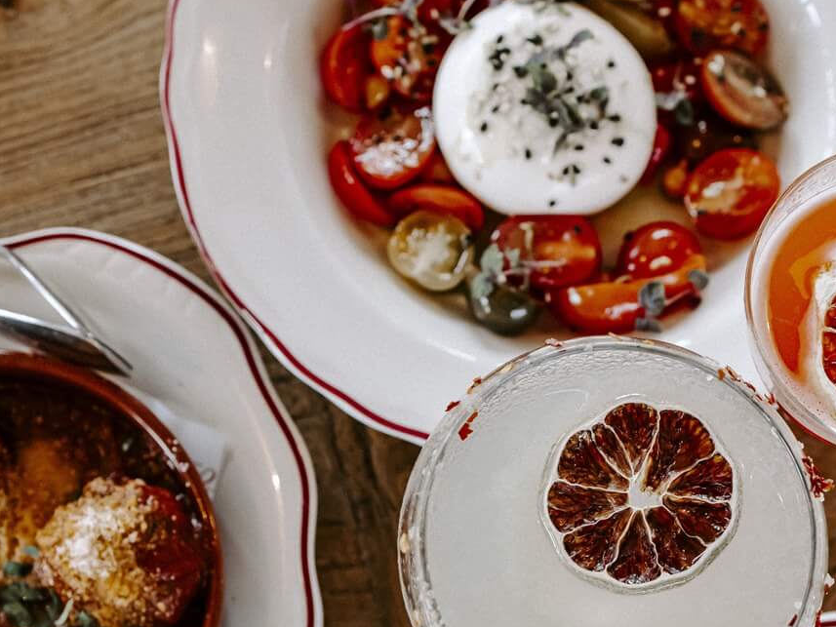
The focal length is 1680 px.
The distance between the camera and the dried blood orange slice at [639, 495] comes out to 44.9cm.
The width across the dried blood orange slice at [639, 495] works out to 5.1cm.
